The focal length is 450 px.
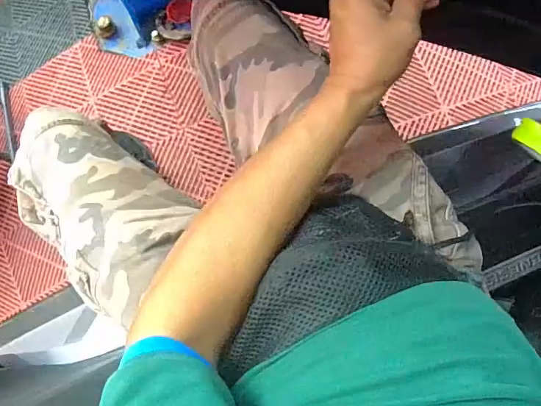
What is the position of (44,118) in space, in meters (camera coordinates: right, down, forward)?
(-0.289, -0.118, 0.518)

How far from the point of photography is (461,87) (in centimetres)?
100.7

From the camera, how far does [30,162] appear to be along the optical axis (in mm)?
503

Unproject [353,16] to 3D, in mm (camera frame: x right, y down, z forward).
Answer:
(58, -146, 325)

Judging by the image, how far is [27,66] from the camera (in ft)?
3.69

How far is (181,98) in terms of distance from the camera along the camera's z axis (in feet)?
3.52

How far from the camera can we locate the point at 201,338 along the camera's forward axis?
0.30 m

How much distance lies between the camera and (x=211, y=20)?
1.651 feet

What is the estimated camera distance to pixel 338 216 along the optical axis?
1.162ft

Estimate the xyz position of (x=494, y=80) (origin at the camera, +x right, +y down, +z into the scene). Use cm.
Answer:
(53.6, -32.8, 100.0)

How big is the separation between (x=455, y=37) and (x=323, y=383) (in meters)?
0.50

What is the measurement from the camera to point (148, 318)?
301 millimetres

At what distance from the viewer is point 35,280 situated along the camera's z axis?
3.529 feet
